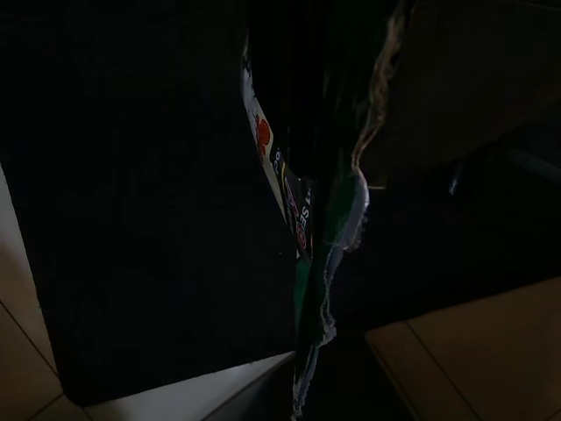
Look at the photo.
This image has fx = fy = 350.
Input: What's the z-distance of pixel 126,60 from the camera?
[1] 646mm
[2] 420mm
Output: 1
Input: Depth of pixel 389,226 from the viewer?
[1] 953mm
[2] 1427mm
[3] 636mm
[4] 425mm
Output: 3
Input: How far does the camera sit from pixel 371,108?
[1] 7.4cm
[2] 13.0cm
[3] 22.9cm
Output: 1
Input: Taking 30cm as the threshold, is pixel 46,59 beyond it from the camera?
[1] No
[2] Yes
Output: 2
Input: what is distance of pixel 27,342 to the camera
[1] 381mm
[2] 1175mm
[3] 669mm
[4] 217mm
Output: 3
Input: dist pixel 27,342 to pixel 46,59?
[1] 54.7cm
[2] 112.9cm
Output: 1
